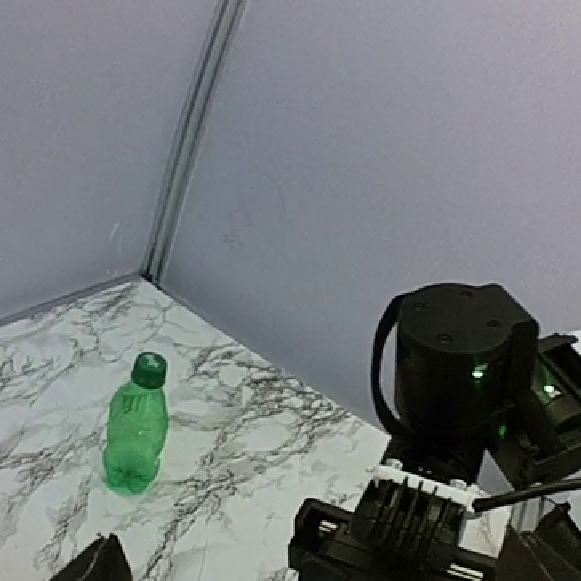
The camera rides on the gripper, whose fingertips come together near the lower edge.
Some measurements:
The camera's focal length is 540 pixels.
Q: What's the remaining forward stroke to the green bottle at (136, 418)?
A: 32.1 centimetres ahead.
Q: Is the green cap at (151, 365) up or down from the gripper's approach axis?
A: In the gripper frame, pointing straight at the green cap at (151, 365) requires the gripper to move down.
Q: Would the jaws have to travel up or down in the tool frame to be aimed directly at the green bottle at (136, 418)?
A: For pointing at the green bottle at (136, 418), the required vertical shift in the gripper's frame is down.
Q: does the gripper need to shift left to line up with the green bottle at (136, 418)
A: Yep
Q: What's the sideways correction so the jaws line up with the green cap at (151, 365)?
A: For the green cap at (151, 365): 14.2 centimetres to the left.
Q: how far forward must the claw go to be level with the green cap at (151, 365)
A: 32.9 centimetres along the approach axis.
